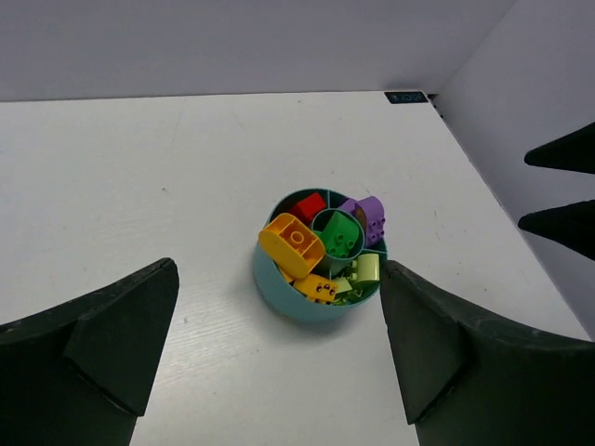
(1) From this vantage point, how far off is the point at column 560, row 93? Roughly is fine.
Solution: 62 cm.
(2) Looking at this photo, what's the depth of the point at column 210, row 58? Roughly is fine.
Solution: 54 cm.
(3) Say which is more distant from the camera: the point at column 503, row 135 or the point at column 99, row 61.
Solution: The point at column 503, row 135.
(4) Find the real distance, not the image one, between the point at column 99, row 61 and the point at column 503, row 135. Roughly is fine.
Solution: 72 cm.
